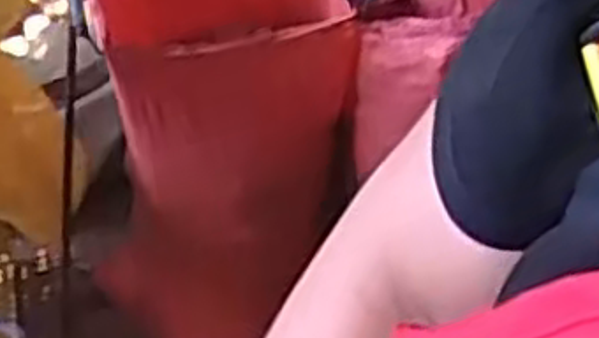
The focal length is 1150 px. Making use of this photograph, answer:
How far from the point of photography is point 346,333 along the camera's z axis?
468mm

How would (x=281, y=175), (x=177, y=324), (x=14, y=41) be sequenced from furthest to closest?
(x=14, y=41), (x=177, y=324), (x=281, y=175)

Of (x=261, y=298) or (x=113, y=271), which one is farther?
(x=113, y=271)

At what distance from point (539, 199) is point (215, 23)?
1.036 meters

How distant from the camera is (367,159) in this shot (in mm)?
1310

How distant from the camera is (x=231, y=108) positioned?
124.8 centimetres

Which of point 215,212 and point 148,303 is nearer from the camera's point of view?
point 215,212

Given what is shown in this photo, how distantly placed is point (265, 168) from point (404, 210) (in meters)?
0.875

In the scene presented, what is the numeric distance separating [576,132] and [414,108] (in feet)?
3.001

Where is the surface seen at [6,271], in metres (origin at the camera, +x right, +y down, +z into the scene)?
(-0.446, 0.157, 1.739)

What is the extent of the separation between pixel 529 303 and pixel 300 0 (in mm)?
1097

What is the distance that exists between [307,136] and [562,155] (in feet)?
3.201

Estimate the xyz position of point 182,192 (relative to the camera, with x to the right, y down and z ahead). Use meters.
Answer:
(-0.134, 0.027, 1.314)

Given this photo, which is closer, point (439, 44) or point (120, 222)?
point (439, 44)

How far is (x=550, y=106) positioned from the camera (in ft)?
1.049

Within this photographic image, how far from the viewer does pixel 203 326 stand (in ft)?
4.949

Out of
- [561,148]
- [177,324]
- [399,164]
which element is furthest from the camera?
[177,324]

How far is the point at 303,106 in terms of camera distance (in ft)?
4.188

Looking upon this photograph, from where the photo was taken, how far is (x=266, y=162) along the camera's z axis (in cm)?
131.1

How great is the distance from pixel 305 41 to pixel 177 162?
0.201 meters

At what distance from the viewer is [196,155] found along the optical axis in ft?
4.187

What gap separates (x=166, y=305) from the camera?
159.0 centimetres

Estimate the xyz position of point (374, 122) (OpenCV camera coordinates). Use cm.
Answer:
(8.2, -5.2, 127.4)
